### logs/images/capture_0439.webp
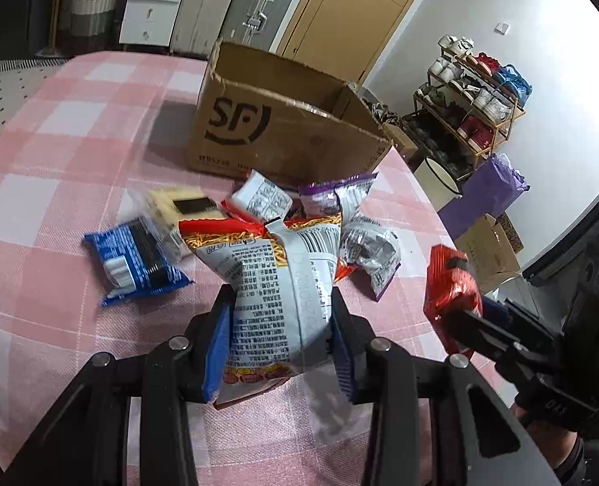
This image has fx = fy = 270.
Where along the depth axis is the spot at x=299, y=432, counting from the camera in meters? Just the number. 0.20
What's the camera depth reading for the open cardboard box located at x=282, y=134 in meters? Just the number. 0.30
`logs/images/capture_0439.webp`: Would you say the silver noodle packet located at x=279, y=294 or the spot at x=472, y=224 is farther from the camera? spot at x=472, y=224
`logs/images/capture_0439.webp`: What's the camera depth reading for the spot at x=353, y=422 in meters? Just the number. 0.23
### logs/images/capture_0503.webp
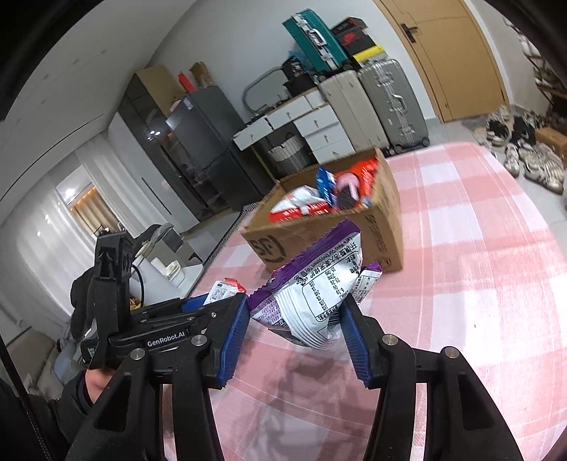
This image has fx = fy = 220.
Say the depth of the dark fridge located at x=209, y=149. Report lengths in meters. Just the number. 2.37
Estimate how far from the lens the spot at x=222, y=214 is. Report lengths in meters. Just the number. 3.27
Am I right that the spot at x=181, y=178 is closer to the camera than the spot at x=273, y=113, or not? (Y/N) N
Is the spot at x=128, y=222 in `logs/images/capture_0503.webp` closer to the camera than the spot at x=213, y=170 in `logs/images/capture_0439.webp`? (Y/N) N
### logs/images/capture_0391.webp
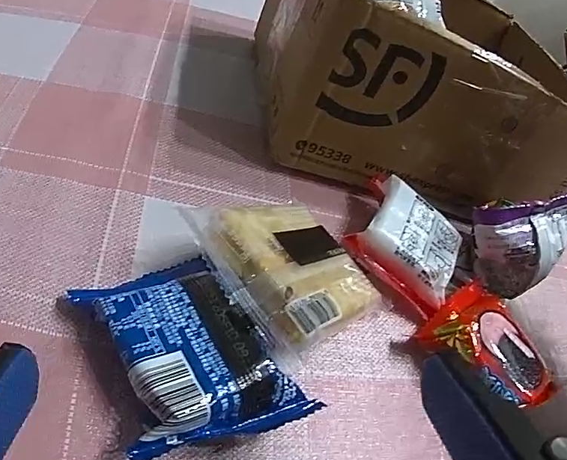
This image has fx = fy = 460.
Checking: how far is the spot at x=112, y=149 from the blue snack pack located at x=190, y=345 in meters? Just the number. 0.16
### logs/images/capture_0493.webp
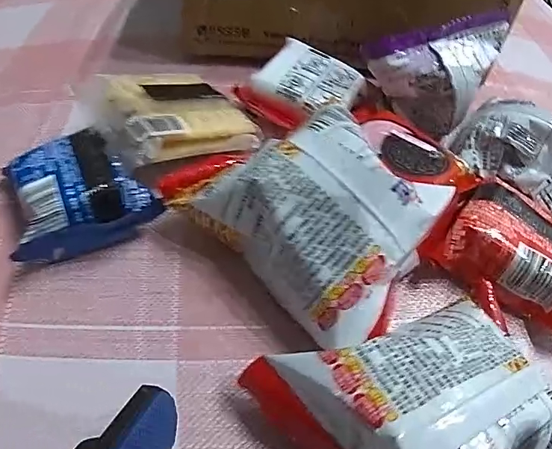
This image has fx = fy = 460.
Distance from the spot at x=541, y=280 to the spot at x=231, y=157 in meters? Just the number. 0.17
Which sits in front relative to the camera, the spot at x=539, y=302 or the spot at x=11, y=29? spot at x=539, y=302
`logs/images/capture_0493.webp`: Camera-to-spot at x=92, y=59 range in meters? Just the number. 0.33
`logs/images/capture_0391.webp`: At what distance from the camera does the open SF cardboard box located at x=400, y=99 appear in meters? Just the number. 0.26
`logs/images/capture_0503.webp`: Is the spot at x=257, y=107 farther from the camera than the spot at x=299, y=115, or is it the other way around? spot at x=257, y=107
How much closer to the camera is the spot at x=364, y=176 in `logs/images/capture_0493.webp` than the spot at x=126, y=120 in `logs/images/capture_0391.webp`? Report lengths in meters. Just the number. 0.10
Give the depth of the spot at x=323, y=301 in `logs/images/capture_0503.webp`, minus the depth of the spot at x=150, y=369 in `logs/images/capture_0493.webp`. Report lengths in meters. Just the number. -0.08
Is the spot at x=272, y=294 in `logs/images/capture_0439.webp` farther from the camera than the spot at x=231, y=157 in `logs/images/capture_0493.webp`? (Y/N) N
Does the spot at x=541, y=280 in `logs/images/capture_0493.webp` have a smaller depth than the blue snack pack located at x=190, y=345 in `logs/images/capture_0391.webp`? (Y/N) N
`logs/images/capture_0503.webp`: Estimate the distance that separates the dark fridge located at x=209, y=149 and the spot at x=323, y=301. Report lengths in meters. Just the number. 2.77
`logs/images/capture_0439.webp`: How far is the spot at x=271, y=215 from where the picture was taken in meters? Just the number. 0.29
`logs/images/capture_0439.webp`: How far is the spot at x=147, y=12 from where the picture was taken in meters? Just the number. 1.14
